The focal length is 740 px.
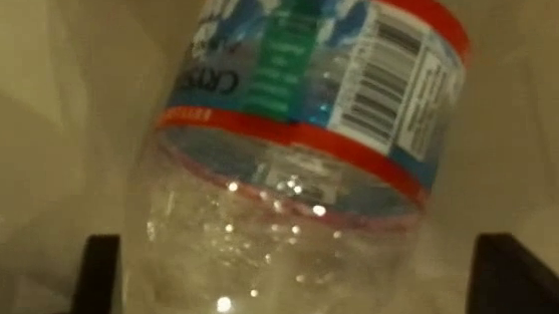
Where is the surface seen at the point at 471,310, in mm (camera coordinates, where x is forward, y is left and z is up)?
(170, -41, -34)

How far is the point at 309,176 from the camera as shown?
14.4cm

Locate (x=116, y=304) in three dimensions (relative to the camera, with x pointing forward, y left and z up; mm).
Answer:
(134, 30, -28)

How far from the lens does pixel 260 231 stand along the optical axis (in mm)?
143

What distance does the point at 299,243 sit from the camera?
5.71 inches

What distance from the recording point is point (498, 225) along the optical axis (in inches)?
8.48

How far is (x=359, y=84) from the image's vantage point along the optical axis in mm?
147

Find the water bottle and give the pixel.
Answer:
(309, 59)

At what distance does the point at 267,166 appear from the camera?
144mm

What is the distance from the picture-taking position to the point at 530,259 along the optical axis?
0.494ft

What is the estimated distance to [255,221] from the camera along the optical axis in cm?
14.3
